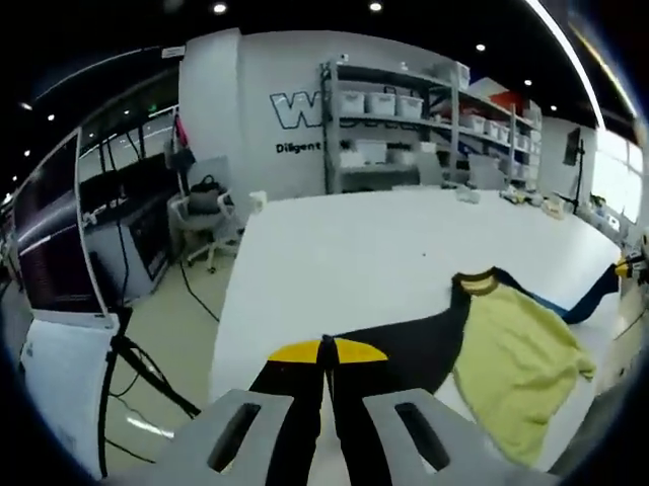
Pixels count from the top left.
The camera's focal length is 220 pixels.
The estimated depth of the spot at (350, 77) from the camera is 1979 millimetres.
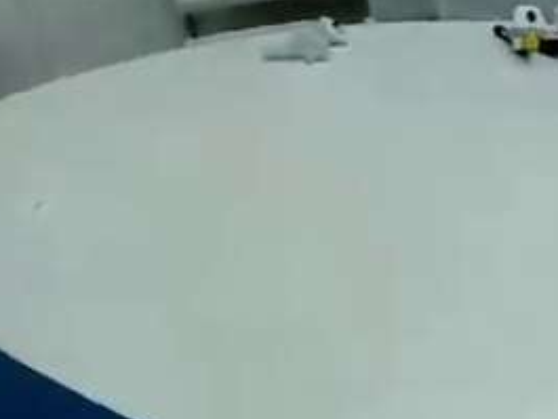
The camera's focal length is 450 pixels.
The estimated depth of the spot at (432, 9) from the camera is 1750 millimetres.
